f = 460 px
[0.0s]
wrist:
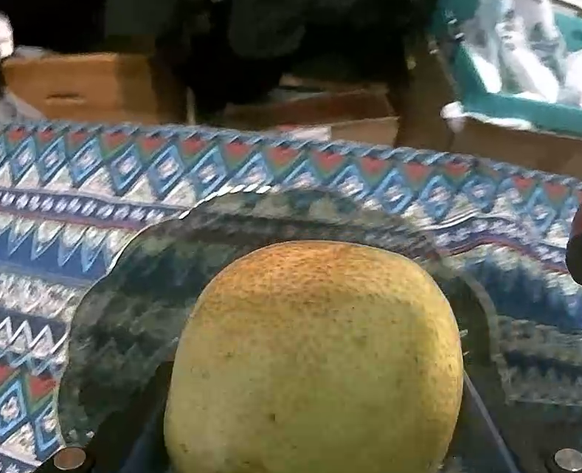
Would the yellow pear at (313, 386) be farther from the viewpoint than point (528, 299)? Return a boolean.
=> False
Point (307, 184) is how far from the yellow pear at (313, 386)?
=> They're about 277 millimeters apart.
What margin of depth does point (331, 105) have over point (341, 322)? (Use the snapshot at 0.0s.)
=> Roughly 677 millimeters farther from the camera.
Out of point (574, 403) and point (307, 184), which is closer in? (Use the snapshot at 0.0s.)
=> Going with point (574, 403).
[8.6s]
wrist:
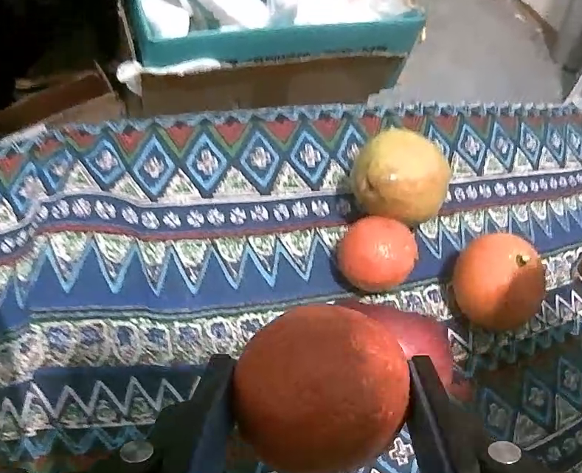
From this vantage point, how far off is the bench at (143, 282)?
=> I'd estimate 245 millimeters.
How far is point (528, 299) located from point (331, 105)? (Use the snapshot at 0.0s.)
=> Roughly 560 millimeters in a straight line.
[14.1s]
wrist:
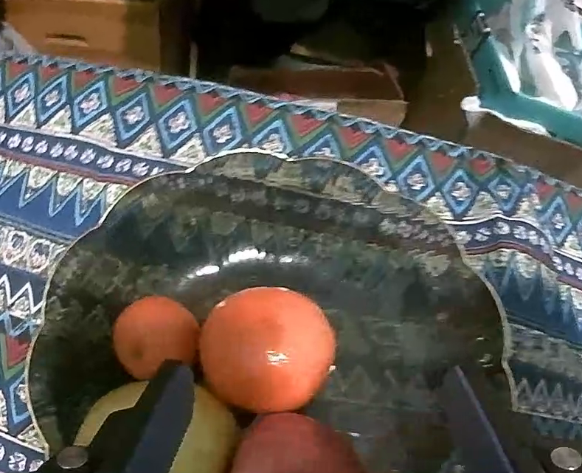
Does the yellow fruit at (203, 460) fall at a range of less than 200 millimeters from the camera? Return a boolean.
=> True
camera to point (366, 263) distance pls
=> Estimated at 274 millimeters.
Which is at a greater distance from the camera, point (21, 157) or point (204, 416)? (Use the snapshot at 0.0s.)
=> The farther one is point (21, 157).
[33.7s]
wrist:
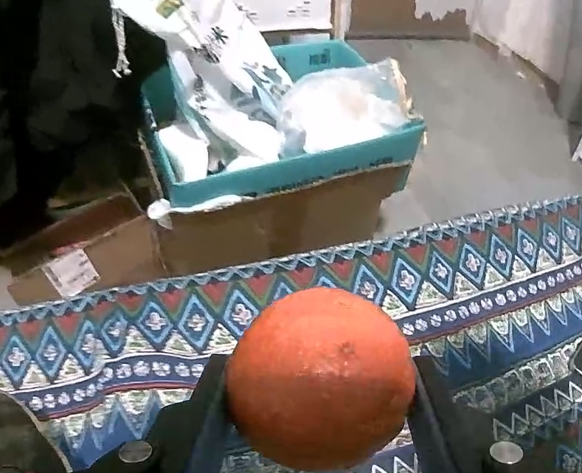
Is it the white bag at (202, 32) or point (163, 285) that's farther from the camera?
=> The white bag at (202, 32) is more distant.
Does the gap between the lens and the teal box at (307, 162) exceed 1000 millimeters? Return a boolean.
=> False
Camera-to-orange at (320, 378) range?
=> 93 millimeters.
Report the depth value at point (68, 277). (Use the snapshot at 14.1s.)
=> The camera is 222 millimeters from point (68, 277).
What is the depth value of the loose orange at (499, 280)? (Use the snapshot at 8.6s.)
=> I'd estimate 253 millimeters.
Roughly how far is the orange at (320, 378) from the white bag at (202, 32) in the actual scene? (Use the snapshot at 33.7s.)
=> About 491 millimeters apart.
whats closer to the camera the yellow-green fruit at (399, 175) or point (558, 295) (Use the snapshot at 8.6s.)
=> The yellow-green fruit at (399, 175) is the nearer one.
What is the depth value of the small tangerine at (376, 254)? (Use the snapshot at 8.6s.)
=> 256 millimeters.
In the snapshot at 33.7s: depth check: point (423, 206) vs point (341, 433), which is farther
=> Looks like point (423, 206).
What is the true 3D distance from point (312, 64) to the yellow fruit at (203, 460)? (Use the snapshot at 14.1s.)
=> It comes to 731 millimeters.
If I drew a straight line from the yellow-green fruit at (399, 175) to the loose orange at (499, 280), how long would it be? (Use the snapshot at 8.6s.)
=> About 88 millimeters apart.
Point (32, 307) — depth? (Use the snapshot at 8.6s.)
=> Looks like 210 millimeters.
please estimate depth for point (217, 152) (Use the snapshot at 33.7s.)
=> Looks like 591 millimeters.
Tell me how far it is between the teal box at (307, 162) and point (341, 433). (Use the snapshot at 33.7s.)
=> Close to 471 millimeters.
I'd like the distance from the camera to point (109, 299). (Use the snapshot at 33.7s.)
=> Its depth is about 350 millimeters.
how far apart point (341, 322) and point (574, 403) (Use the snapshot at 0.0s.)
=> Close to 263 millimeters.
